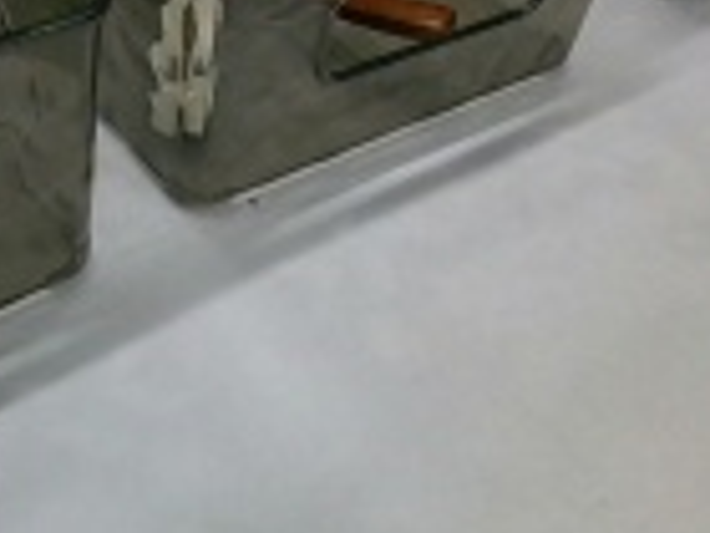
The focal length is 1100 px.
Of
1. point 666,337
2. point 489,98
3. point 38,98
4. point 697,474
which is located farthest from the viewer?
point 489,98

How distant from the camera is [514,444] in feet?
0.84

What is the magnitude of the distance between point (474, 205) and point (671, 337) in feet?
0.21

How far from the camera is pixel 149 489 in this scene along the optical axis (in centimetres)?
23.0

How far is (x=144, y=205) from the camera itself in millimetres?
285

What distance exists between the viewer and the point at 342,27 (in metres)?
0.31

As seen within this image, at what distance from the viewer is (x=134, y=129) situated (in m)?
0.29

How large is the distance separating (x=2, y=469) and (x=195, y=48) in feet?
0.34

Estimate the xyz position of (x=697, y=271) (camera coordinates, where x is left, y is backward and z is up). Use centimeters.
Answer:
(-9.5, -31.1, -0.2)

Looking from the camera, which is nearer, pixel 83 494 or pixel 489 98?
pixel 83 494

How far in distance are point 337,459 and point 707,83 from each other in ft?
0.68

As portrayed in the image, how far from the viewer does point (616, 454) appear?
26.1 centimetres

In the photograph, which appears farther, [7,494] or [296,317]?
[296,317]

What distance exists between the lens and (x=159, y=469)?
23.3 centimetres

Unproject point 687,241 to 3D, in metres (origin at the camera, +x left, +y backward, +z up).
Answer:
(-0.094, -0.319, 0.007)

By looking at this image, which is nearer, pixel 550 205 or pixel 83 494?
pixel 83 494

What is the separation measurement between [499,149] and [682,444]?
105 mm

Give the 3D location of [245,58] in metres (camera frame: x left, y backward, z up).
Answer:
(0.025, -0.254, 0.048)

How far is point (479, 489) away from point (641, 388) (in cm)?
5.6

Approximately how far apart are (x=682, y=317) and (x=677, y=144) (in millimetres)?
74

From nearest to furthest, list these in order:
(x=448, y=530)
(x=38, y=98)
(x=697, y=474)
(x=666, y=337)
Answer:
(x=38, y=98)
(x=448, y=530)
(x=697, y=474)
(x=666, y=337)

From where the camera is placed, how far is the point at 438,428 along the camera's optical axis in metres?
0.26

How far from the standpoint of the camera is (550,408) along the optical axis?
267mm
